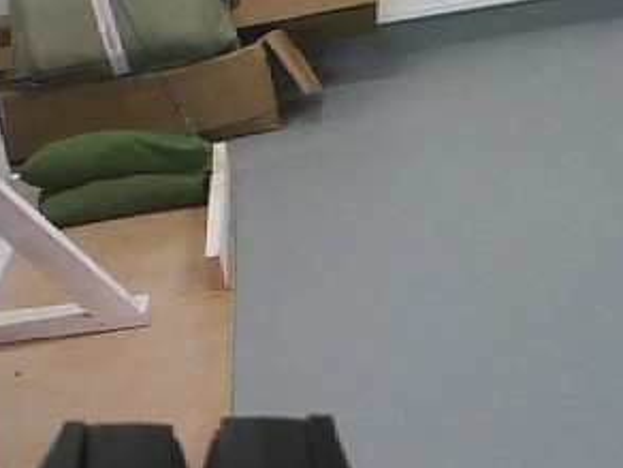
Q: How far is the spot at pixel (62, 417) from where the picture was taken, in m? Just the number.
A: 1.78
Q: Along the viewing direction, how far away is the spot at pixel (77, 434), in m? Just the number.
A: 0.13
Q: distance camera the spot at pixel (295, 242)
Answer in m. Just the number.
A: 2.32
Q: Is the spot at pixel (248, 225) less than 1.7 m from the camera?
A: No.
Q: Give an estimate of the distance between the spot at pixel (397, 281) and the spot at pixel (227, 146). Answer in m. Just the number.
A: 0.98
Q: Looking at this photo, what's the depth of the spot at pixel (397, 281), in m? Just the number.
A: 2.10
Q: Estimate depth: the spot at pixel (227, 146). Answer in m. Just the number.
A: 2.93
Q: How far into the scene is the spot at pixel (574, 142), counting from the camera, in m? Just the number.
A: 2.63
